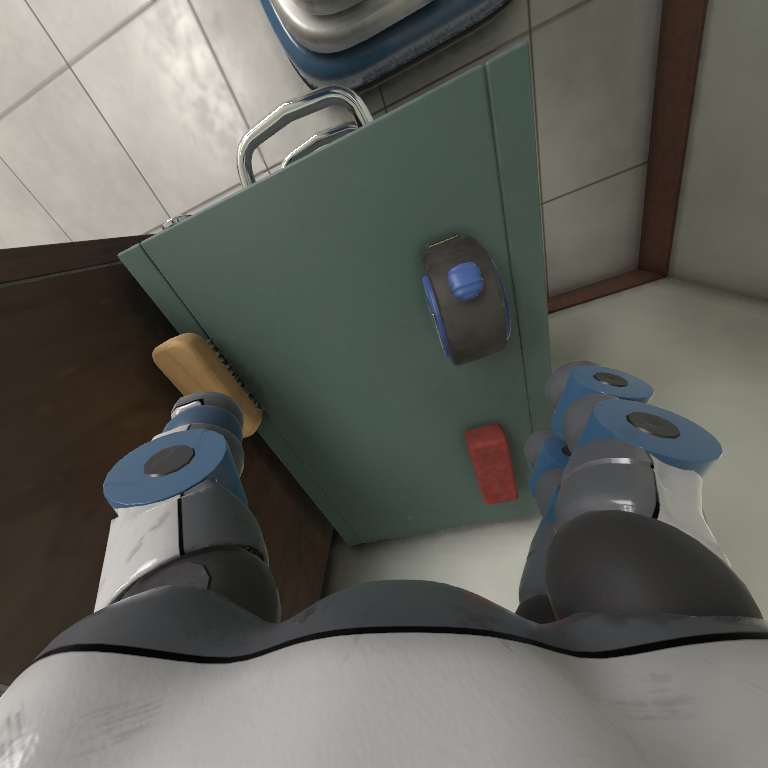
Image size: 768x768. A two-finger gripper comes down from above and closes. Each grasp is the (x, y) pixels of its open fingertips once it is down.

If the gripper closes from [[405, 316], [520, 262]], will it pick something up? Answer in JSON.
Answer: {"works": true}

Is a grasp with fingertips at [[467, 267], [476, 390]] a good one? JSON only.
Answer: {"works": false, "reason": "finger_hits_object"}

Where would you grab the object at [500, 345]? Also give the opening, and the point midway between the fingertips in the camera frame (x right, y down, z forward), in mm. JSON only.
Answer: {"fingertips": [[413, 317], [514, 282]], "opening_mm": 61, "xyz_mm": [47, -50, 168]}

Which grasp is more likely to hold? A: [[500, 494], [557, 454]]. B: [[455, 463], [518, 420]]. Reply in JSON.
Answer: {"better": "B", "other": "slips"}

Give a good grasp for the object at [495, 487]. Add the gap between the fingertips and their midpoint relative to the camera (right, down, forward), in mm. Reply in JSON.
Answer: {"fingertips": [[461, 465], [518, 453]], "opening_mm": 56, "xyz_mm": [107, 77, 282]}

